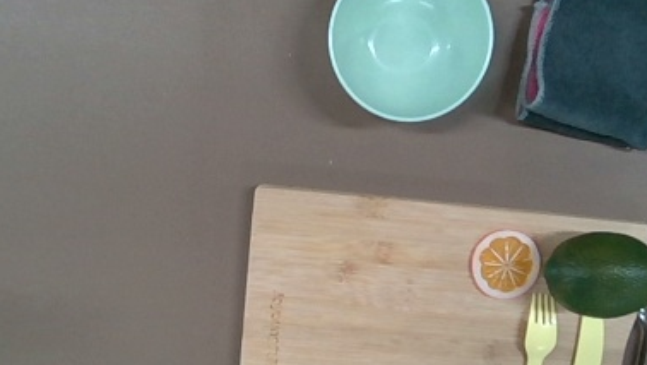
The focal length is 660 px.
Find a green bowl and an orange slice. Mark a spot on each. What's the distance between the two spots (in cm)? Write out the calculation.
Green bowl: pixel (411, 23), depth ≈ 51.3 cm
Orange slice: pixel (507, 254), depth ≈ 54.0 cm
Gap in the image plane ≈ 19.9 cm
Depth gap = 54.0 - 51.3 = 2.7 cm
Straight-line distance = sqrt(gap in the image plane^2 + depth gap^2) = sqrt(19.9^2 + 2.7^2) = 20.1 cm
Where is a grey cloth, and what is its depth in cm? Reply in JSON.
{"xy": [603, 40], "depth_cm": 51.3}
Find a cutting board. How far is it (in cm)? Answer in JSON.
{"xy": [377, 355], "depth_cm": 56.0}
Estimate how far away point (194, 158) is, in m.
0.55
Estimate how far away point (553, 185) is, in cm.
55.0
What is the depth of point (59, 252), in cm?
56.1
